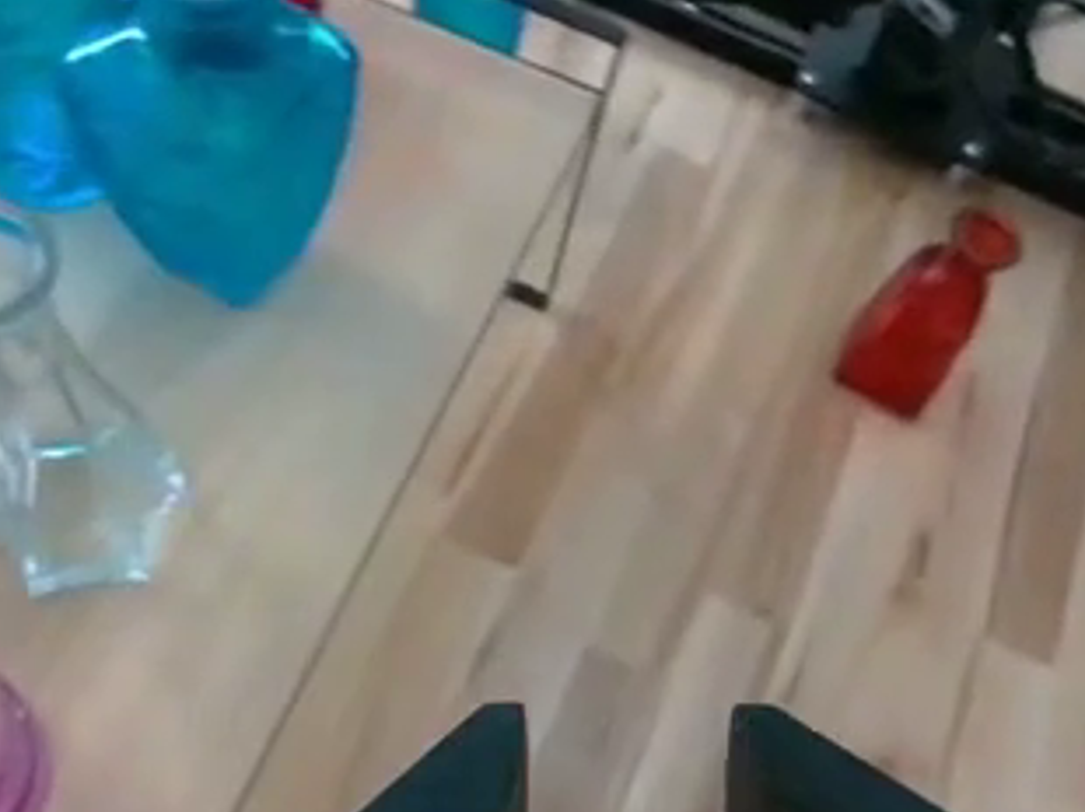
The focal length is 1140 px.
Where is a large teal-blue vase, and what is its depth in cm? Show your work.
Position in the image: (208, 92)
Endpoints: (74, 50), (344, 147)
Size in pixels = sqrt((344 - 74)^2 + (147 - 50)^2) = 287 px
Actual size ≈ 8.3 cm
Distance = focal length * actual size / size in pixels = 1140 * 8.3 / 287 = 33.0 cm
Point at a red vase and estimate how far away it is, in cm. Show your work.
Position in the image: (918, 320)
Endpoints: (869, 396), (986, 214)
Size in pixels = sqrt((986 - 869)^2 + (396 - 214)^2) = 216 px
Actual size ≈ 11.2 cm
Distance = focal length * actual size / size in pixels = 1140 * 11.2 / 216 = 59.1 cm
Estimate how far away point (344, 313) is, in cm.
41.2
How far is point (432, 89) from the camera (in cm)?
46.2
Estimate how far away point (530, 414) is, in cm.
58.0
